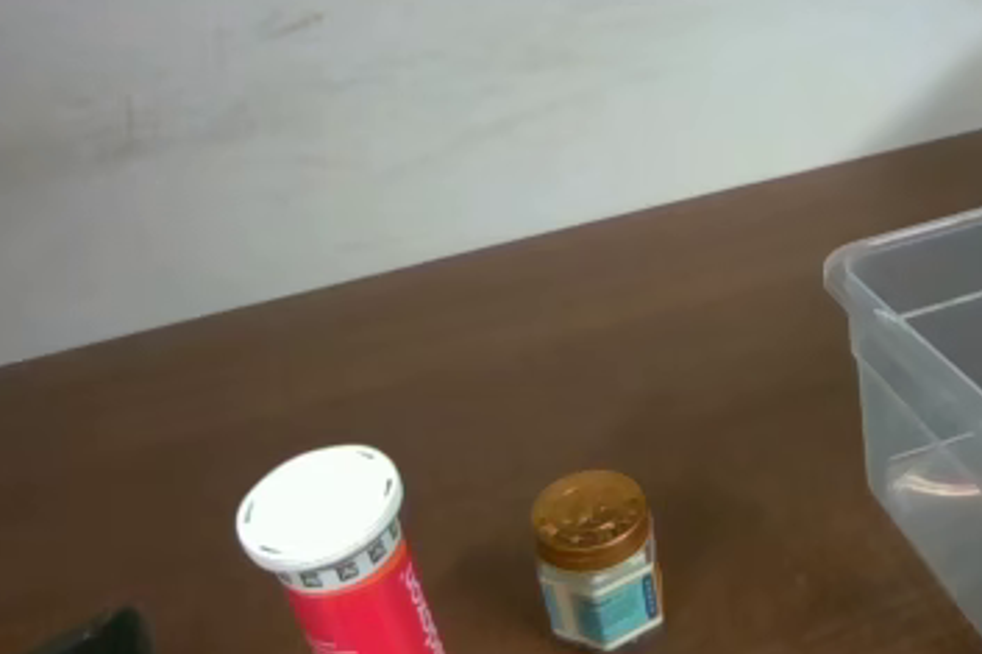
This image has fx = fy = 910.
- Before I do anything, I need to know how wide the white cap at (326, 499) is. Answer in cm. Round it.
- 3 cm wide.
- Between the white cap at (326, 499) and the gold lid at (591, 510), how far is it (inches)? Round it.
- About 5 in, straight-line.
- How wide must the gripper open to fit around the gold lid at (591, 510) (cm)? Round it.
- Around 4 cm across.
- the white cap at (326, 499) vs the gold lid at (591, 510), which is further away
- The gold lid is farther.
